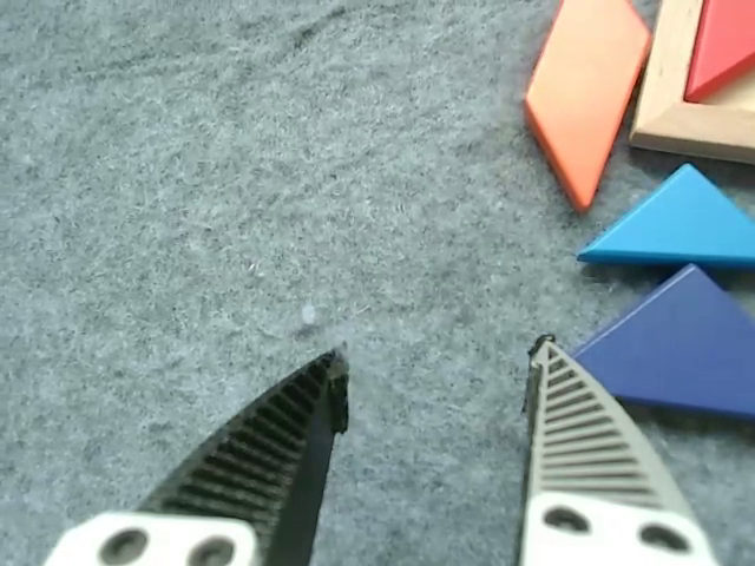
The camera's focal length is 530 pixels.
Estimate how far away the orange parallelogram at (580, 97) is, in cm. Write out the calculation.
Real size ~ 2.5 cm
Edges: (532, 79), (623, 113)
Apparent size = sqrt((623 - 532)**2 + (113 - 79)**2) = 97 px
Depth = focal length * real size / apparent size = 530 * 2.5 / 97 = 13.7 cm
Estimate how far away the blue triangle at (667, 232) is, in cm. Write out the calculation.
Real size ~ 2.1 cm
Edges: (666, 264), (669, 178)
Apparent size = sqrt((669 - 666)**2 + (264 - 178)**2) = 86 px
Depth = focal length * real size / apparent size = 530 * 2.1 / 86 = 12.9 cm
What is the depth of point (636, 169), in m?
0.142
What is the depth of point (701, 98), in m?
0.135
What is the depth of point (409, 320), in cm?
15.1
